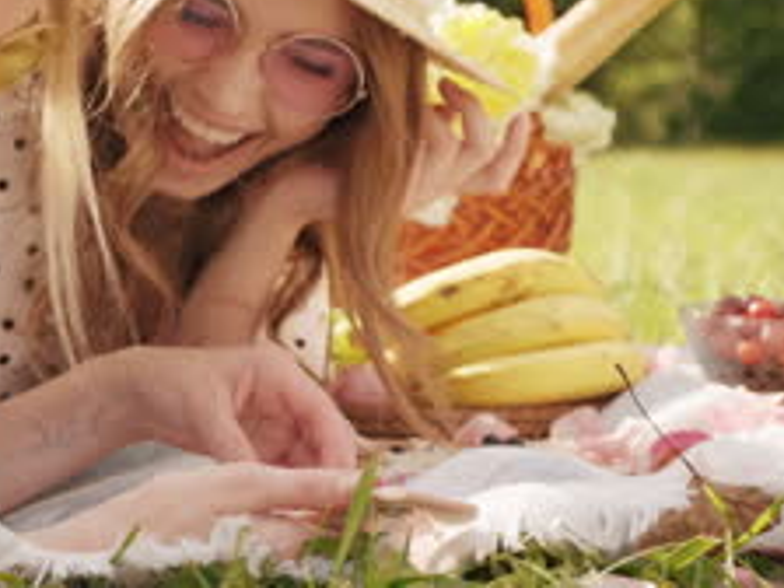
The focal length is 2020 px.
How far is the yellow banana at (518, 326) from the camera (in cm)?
396.9
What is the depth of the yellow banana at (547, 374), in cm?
388.3
